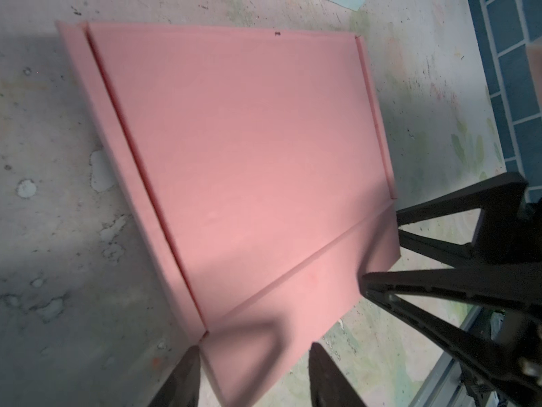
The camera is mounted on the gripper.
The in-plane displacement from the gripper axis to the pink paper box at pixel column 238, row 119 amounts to 0.5 centimetres to the left and 8.0 centimetres up.
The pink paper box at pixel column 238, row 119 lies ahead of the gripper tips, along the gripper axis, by 4.6 centimetres.
